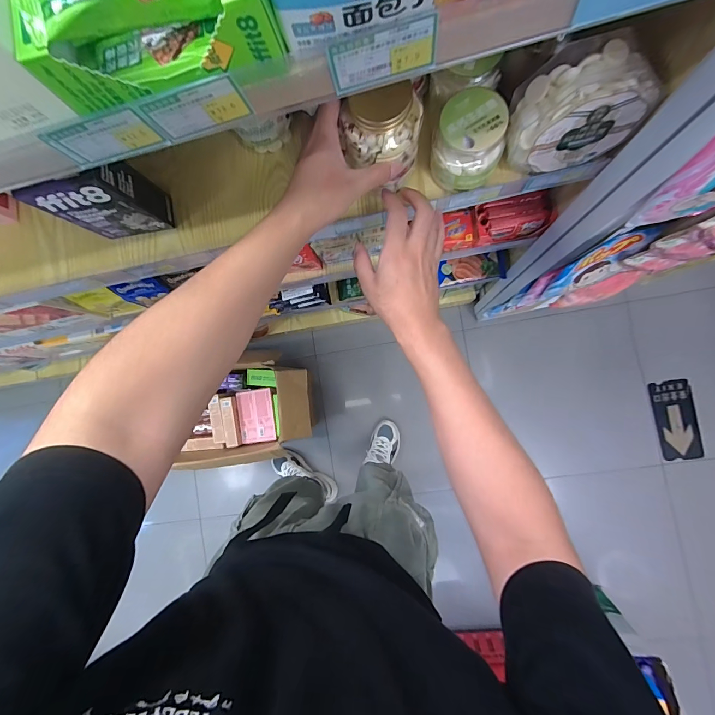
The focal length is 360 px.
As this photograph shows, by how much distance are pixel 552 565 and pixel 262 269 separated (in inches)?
14.25

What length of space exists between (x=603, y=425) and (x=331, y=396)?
47.32 inches

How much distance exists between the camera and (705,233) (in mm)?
453

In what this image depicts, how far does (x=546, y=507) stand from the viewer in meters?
0.339

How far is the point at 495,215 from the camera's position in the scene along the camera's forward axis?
65.9 cm

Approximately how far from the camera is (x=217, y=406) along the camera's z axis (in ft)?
3.953

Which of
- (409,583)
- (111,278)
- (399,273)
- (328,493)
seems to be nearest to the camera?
(399,273)

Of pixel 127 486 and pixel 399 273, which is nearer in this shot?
pixel 127 486

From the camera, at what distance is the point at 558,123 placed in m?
0.368

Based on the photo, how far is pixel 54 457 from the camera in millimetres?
210

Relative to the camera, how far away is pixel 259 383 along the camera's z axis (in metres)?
1.229

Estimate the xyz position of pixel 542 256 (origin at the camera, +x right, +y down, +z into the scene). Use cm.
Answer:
(35.9, -19.7, 70.0)

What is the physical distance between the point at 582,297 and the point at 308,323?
904 mm

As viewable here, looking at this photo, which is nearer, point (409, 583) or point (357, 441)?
point (409, 583)

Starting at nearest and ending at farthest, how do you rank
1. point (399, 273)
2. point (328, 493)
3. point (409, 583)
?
point (399, 273) → point (409, 583) → point (328, 493)

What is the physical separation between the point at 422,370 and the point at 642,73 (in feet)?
1.125

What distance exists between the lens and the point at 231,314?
310 millimetres

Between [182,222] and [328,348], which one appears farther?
[328,348]

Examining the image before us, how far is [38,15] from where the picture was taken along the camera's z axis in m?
0.209

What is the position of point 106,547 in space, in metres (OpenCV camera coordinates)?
(-0.139, 0.106, 0.200)

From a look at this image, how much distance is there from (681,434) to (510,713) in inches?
60.72

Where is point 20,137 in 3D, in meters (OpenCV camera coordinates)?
(-0.249, -0.162, 0.266)

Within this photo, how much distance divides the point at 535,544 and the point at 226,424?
3.486ft
